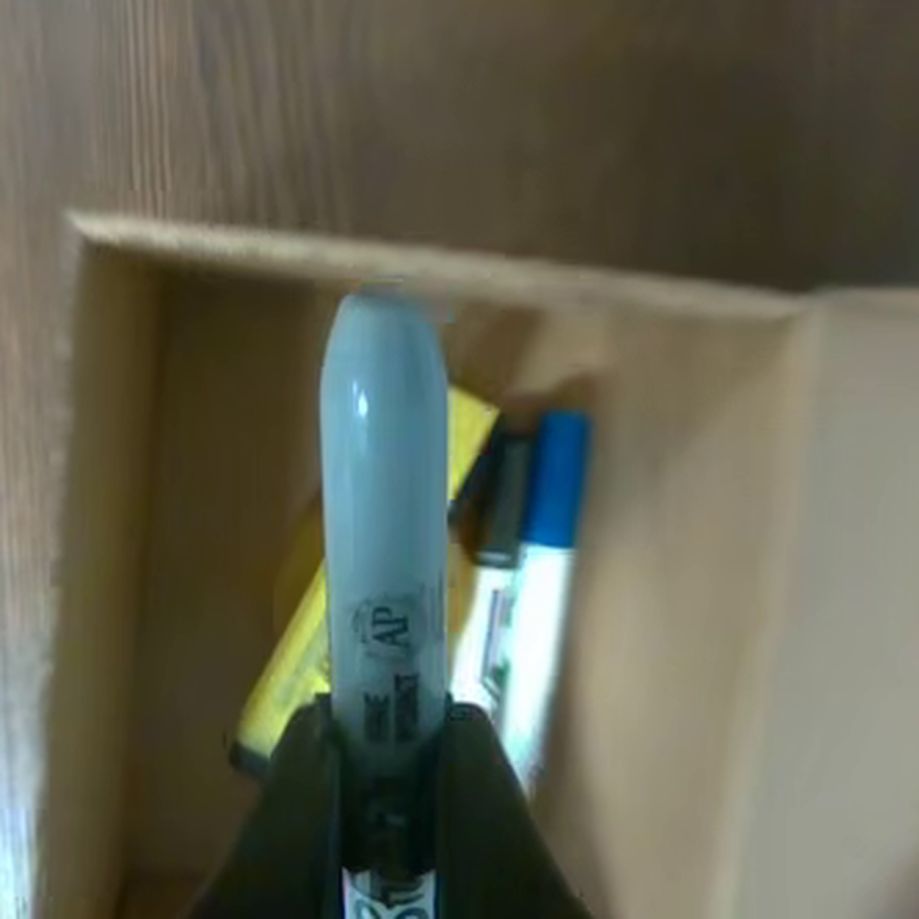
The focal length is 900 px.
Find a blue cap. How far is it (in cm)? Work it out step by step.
Position in the image: (558, 451)
Edges: (548, 546), (566, 412)
Size in pixels = √((566 − 548)² + (546 − 412)²) = 135 px
Actual size ≈ 3.9 cm
Depth = focal length × actual size ÷ size in pixels = 900 × 3.9 ÷ 135 = 26.0 cm
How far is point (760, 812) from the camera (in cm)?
18.3
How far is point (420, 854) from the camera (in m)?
0.08
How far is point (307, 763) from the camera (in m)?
0.08
